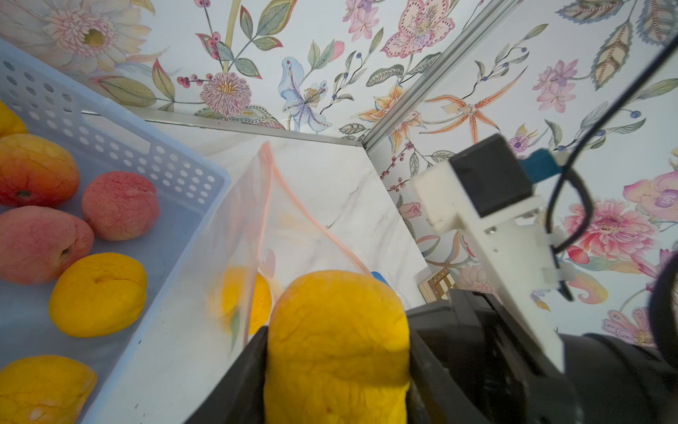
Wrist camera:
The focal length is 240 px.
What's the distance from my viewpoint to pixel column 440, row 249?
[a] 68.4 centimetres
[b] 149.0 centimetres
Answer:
[a]
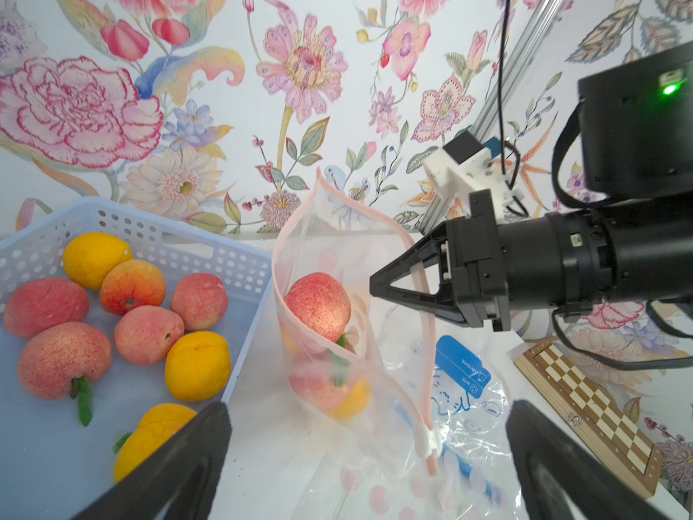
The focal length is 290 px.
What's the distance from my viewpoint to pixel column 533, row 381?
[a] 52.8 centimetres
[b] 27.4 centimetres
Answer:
[a]
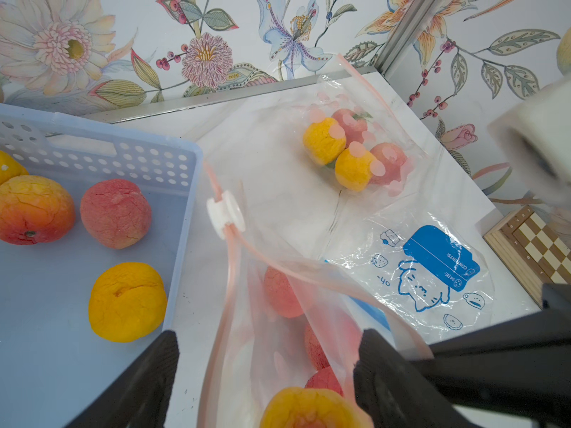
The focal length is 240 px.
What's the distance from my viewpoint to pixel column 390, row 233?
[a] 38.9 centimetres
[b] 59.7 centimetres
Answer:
[a]
